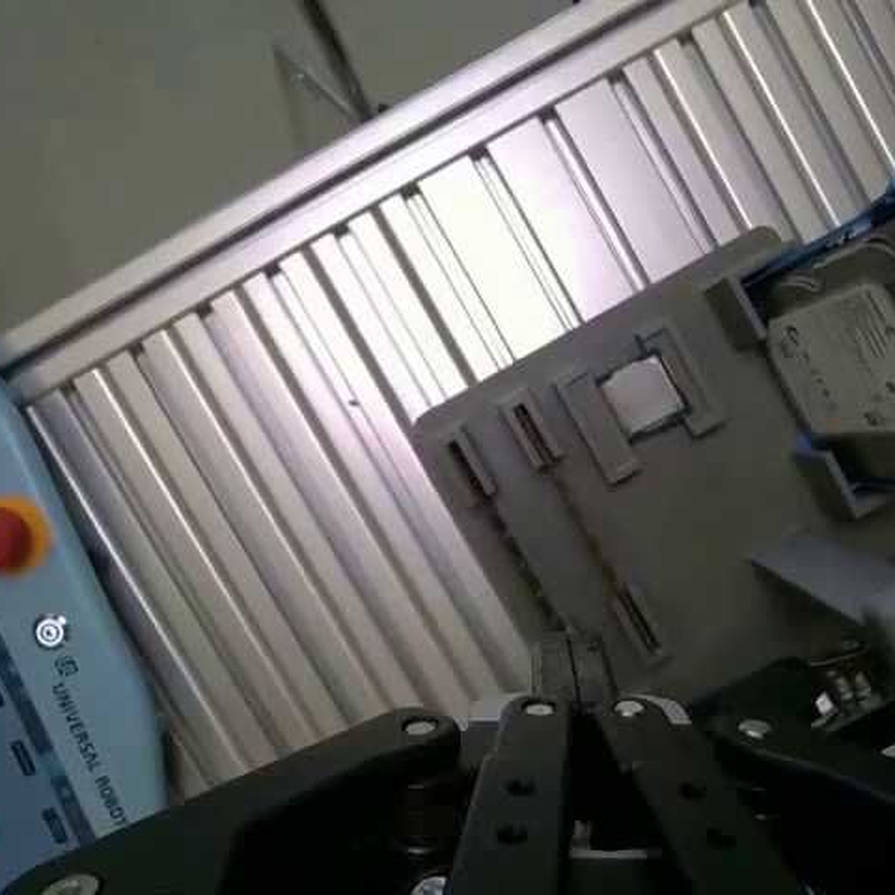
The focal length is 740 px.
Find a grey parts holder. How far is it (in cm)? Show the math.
Location: (614, 474)
Endpoints: (502, 595), (797, 432)
Span in the image = sqrt((797 - 502)^2 + (595 - 432)^2) = 337 px
Actual span: about 16.9 cm
Distance from the camera = focal length * actual span / span in the image = 740 * 16.9 / 337 = 37.1 cm
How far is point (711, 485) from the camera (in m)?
0.37
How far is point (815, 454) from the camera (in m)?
0.34
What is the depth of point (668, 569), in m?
0.37
